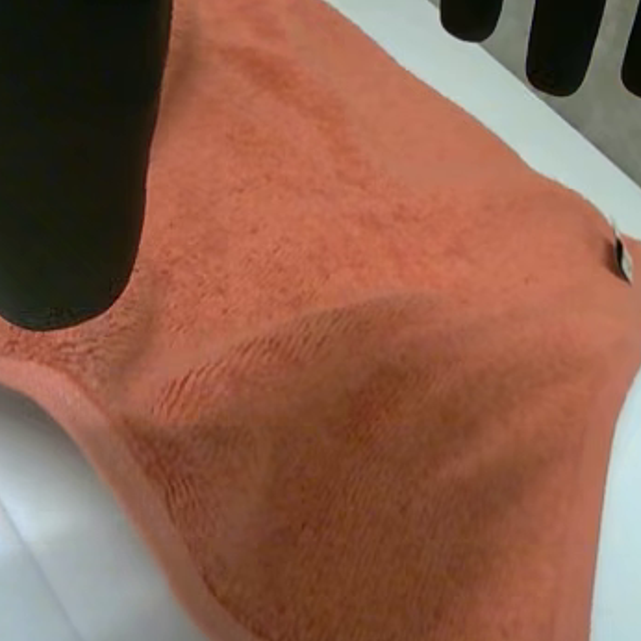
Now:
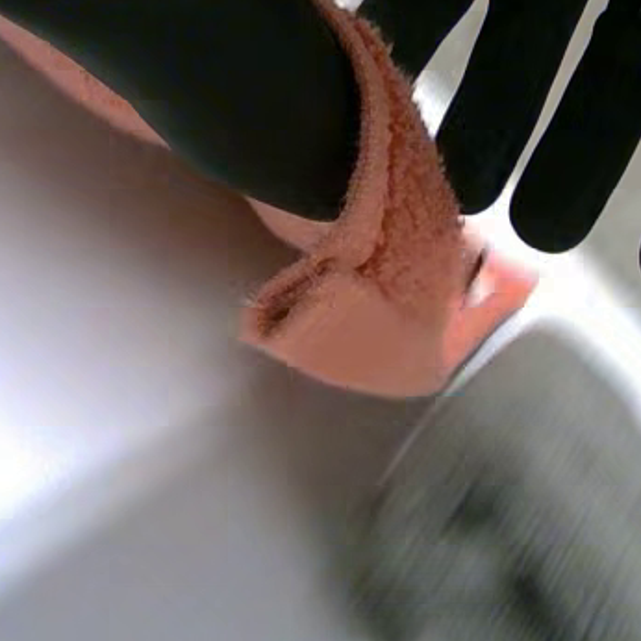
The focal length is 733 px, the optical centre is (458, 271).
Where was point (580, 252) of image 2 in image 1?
out of view
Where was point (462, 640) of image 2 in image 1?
out of view
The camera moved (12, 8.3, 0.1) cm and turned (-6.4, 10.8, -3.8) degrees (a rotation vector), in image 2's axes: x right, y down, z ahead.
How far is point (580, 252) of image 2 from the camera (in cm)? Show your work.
Same point in image 1: out of view, so can't triangulate
Depth by eye ≈ 60.8 cm
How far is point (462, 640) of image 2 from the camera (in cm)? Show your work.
Same point in image 1: out of view, so can't triangulate
Depth by eye ≈ 20.5 cm
